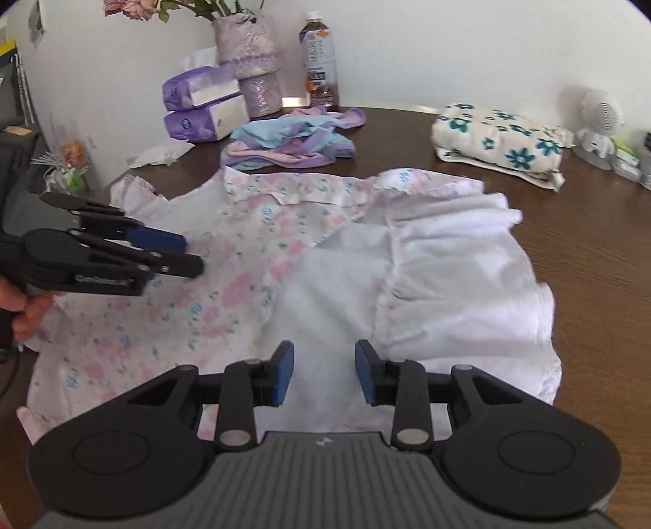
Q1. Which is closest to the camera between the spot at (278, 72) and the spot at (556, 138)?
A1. The spot at (556, 138)

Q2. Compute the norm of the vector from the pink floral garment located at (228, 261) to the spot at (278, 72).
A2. 527 millimetres

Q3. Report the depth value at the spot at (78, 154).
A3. 1208 millimetres

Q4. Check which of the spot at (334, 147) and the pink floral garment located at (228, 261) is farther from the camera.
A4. The spot at (334, 147)

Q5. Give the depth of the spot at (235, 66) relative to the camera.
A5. 464 millimetres

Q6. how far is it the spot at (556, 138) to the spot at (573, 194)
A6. 187 millimetres

